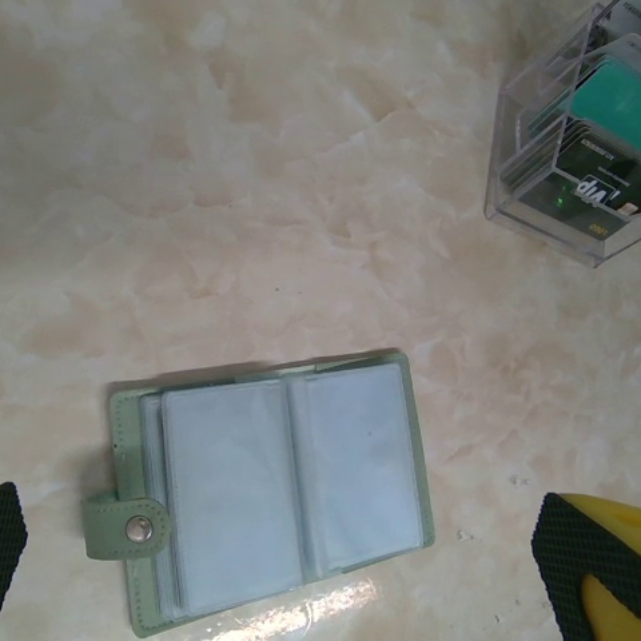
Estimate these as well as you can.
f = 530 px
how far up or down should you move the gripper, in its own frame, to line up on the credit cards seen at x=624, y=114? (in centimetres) up: 4.9
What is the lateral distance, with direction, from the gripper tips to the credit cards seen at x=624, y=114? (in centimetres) right: 20.5
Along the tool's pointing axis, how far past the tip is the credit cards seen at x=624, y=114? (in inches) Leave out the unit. 10.4
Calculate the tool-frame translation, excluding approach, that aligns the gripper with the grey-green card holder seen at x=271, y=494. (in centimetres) left: 0.4, down: 10.9
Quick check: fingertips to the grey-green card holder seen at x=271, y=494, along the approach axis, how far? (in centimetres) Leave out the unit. 11.9
